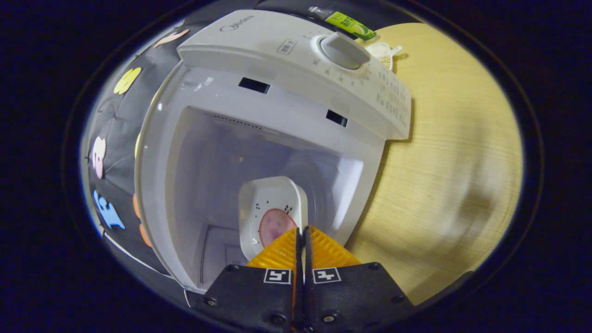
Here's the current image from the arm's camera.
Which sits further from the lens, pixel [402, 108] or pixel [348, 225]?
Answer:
pixel [348, 225]
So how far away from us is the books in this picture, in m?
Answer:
not in view
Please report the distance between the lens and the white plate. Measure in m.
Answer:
0.17
